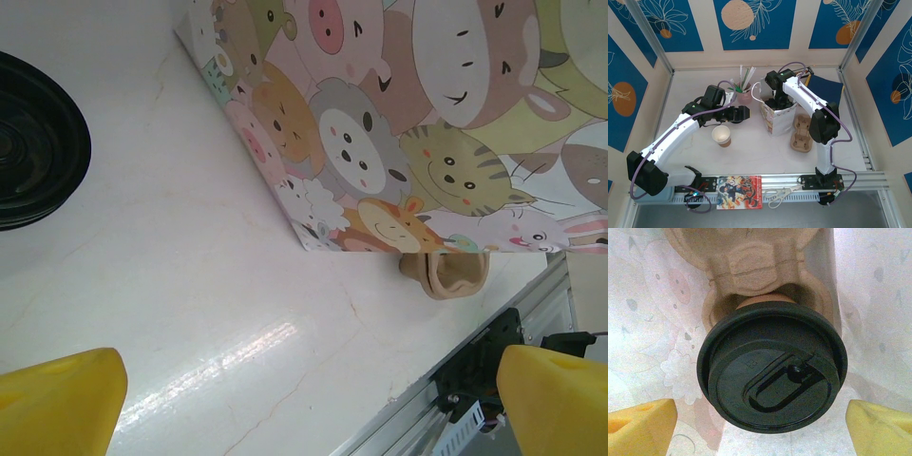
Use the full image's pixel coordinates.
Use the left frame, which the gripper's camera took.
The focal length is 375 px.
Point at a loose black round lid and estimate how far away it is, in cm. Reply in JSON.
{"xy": [33, 142], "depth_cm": 20.5}
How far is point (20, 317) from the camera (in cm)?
21.9
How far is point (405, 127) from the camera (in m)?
0.167
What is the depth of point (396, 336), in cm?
40.6
